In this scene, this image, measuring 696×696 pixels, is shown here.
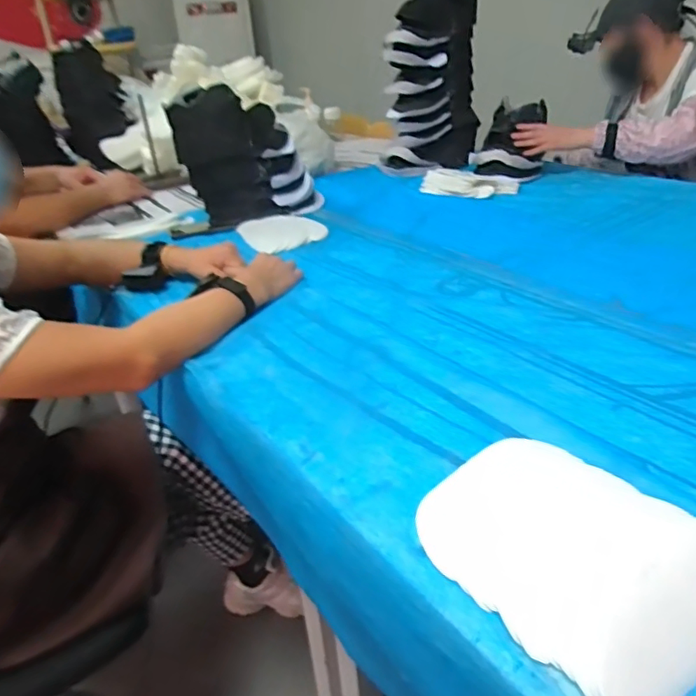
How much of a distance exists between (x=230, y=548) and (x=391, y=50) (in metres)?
1.233

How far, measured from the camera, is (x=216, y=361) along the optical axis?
69.5 cm

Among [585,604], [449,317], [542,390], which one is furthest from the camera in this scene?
[449,317]

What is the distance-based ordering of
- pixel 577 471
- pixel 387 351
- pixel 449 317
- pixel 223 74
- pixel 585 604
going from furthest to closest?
1. pixel 223 74
2. pixel 449 317
3. pixel 387 351
4. pixel 577 471
5. pixel 585 604

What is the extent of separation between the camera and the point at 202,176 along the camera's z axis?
113.7cm

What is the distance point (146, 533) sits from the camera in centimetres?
81.2

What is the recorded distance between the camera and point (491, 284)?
0.840 meters

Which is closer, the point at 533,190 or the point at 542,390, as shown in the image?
the point at 542,390

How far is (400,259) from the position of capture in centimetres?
95.9

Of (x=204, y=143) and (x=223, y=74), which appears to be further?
(x=223, y=74)

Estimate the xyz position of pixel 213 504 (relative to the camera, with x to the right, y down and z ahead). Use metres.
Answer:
(-0.227, 0.264, 0.918)

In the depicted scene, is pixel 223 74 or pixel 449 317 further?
pixel 223 74

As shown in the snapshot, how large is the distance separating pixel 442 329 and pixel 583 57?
1296 millimetres

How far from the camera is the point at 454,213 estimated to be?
3.779 feet

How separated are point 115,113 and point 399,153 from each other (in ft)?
3.897

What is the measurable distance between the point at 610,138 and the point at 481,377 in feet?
3.134

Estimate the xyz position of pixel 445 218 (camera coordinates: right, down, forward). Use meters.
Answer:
(0.203, -0.271, 1.135)

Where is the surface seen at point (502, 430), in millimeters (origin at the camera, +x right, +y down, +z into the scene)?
(153, 82, 539)

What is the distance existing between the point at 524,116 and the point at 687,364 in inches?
39.89

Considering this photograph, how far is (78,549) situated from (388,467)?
0.491m

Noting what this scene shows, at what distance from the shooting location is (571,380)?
609 millimetres

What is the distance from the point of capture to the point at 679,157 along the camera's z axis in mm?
1252

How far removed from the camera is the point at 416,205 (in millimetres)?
1223
